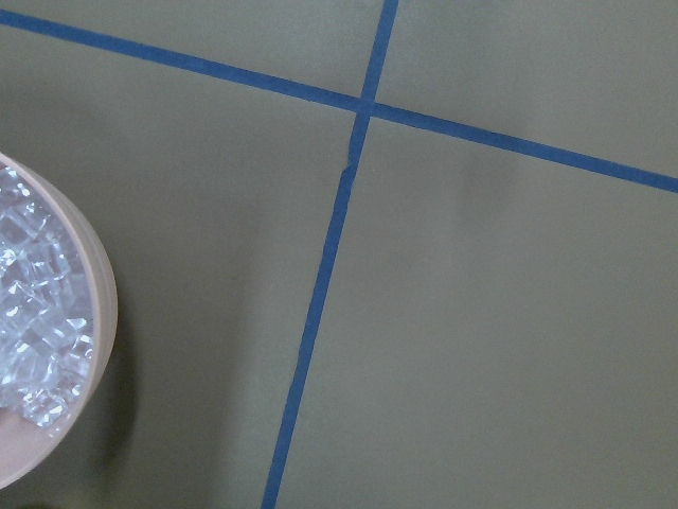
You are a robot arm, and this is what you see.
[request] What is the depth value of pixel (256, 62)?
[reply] 341 mm
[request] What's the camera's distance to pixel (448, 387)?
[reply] 360 mm
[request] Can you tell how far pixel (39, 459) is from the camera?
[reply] 257 mm
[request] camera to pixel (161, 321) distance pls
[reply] 351 mm
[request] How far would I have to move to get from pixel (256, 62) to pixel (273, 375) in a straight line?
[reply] 223 mm
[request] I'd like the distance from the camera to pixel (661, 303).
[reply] 360 mm
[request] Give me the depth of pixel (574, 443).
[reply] 365 mm
